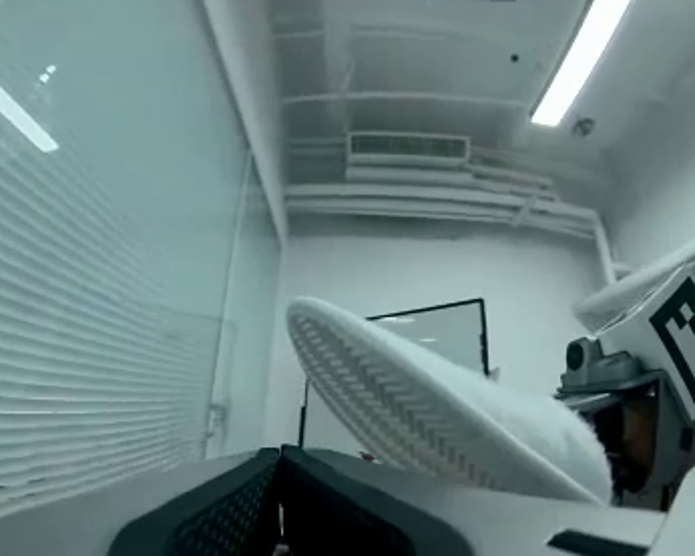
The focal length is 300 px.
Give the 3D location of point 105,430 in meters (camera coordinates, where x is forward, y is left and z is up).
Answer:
(0.405, 0.435, -0.288)

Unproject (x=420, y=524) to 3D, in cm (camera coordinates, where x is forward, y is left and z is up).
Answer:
(6.7, -2.2, -6.3)

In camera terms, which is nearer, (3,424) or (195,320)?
(3,424)

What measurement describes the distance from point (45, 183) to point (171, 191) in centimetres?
38.2

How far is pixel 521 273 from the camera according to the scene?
2.711 meters

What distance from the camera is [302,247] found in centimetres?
263.6

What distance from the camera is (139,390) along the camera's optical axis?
1.723ft

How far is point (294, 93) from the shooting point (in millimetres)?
2102

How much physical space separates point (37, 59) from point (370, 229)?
2603 mm

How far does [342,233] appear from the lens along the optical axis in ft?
8.918

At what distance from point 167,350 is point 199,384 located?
25.2cm

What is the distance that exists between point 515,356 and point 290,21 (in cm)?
296.8

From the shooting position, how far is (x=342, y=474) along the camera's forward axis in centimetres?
8.5

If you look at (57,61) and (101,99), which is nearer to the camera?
(57,61)

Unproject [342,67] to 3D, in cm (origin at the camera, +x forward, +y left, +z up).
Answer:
(186.7, -2.6, 142.1)

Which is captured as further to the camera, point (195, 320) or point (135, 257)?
point (195, 320)

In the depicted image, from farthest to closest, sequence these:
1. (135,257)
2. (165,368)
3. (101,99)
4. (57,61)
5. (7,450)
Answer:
(165,368) > (135,257) > (101,99) > (57,61) > (7,450)

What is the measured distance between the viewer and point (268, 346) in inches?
76.42

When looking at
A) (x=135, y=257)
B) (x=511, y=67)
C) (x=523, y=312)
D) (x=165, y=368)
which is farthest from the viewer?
(x=523, y=312)

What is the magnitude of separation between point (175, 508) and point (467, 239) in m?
2.989

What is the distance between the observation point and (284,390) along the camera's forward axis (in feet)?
6.960

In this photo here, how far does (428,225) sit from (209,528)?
291.7 cm

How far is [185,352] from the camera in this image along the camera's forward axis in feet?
2.465
